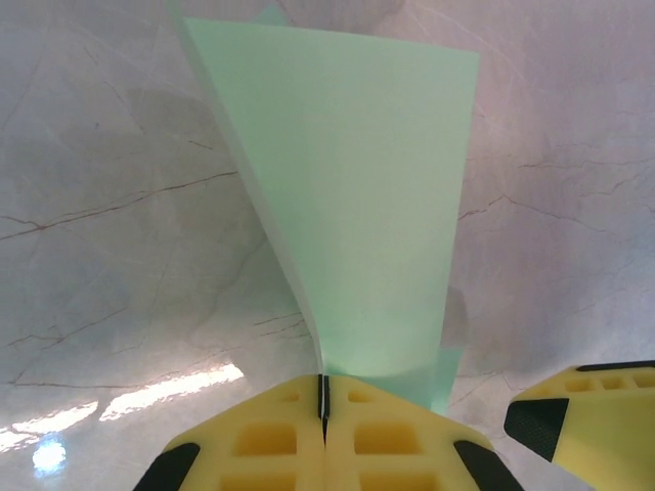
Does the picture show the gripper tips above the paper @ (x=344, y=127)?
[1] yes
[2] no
[2] no

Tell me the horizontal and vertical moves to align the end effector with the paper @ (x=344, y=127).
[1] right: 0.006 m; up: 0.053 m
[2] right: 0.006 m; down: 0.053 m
[1] right: 0.006 m; up: 0.053 m

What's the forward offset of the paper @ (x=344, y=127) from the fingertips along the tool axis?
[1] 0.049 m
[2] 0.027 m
[1] 0.049 m

